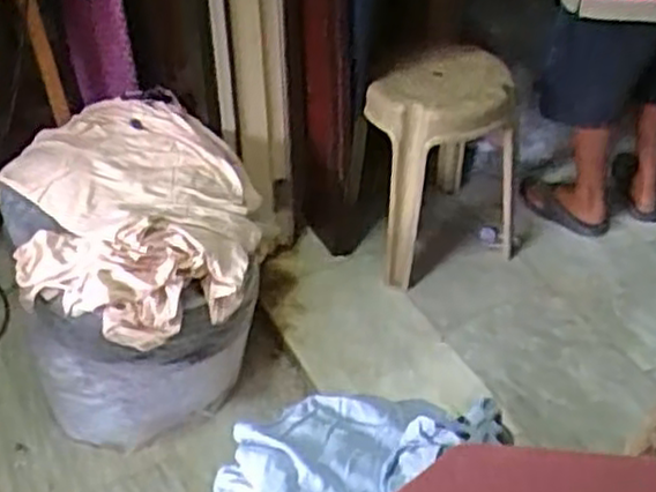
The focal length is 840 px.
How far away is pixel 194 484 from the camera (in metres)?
1.589

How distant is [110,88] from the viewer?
1.843 metres

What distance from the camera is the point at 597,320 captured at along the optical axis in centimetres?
180.0

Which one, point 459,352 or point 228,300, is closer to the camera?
point 228,300

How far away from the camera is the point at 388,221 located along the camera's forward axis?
1.912 m

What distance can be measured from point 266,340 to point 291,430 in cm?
84.3

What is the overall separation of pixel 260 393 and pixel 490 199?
2.449ft

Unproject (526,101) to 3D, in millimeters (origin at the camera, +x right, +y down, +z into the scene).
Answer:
(436, -319, 1866)

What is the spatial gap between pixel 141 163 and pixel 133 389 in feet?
1.419

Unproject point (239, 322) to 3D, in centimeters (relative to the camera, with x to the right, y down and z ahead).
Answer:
(-16.2, 14.0, 153.9)

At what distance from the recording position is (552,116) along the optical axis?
74.12 inches

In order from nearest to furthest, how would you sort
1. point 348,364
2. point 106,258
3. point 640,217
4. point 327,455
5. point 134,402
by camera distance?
point 327,455 < point 106,258 < point 134,402 < point 348,364 < point 640,217

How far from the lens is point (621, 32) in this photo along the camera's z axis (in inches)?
65.38

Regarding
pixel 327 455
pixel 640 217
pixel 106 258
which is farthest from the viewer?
pixel 640 217

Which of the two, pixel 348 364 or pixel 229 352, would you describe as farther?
pixel 348 364

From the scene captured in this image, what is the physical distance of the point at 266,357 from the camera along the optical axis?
70.03 inches

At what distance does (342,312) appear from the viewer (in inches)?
73.15

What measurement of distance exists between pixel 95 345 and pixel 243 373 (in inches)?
14.20

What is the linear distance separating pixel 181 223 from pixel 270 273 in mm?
464

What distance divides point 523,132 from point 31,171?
1076 millimetres

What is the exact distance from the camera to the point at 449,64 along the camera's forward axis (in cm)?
173.8

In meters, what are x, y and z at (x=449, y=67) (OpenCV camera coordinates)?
(0.248, -0.364, 1.724)

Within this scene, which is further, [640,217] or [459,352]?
[640,217]
